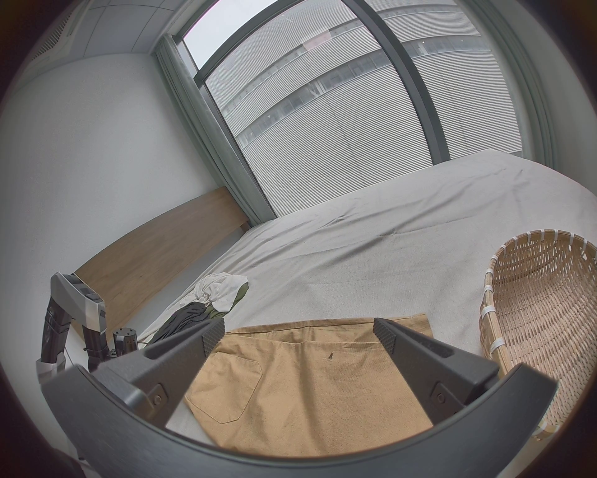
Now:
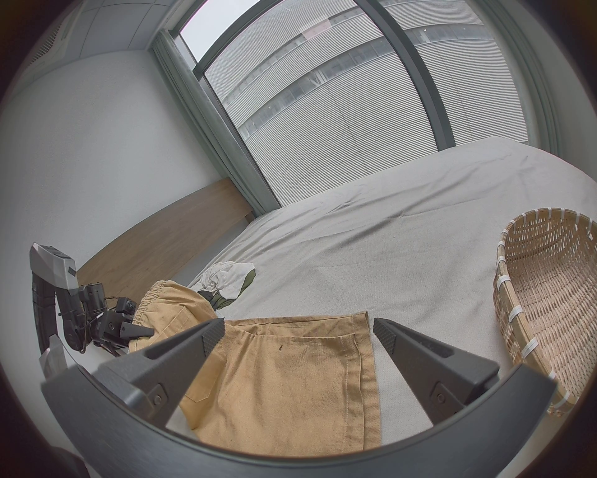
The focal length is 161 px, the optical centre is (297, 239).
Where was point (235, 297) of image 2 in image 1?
[228, 310]
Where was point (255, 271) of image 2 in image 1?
[248, 284]
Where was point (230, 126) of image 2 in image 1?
[228, 135]
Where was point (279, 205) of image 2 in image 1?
[274, 216]
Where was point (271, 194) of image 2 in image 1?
[266, 204]
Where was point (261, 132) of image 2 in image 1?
[259, 141]
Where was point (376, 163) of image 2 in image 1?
[371, 176]
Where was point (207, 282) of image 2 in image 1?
[200, 293]
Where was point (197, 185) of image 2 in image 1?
[193, 193]
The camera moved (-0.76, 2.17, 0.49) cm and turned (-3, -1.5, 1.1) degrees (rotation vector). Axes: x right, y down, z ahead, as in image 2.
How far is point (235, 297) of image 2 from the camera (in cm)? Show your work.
Same point in image 1: (228, 310)
Lens distortion: too large to triangulate
Depth by eye ≈ 48.0 cm
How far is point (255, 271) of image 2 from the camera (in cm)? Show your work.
Same point in image 1: (248, 284)
Lens distortion: small
Without the rotation = (248, 284) rotated by (3, 1.5, -1.1) degrees = (254, 276)
Shift in y = 276 - 271 = 5 px, too small to triangulate
Depth by eye ≈ 56.5 cm
